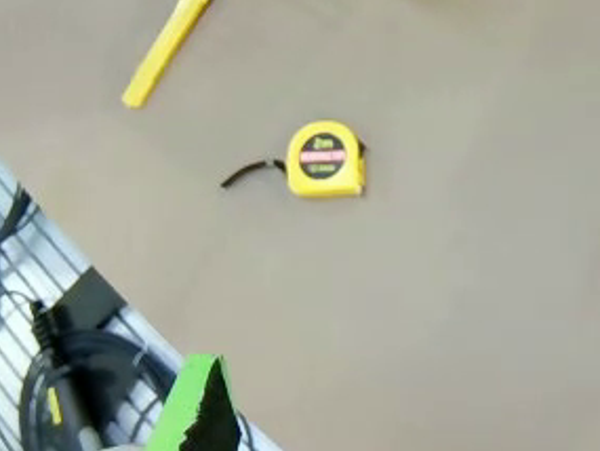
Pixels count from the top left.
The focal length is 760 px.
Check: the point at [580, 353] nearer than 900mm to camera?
yes
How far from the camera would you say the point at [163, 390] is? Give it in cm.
77.5cm
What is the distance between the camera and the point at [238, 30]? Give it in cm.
67.4cm
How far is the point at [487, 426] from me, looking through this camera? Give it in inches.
20.8in
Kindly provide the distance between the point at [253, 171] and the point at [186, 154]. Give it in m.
0.069m
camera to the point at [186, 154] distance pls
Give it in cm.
66.6cm
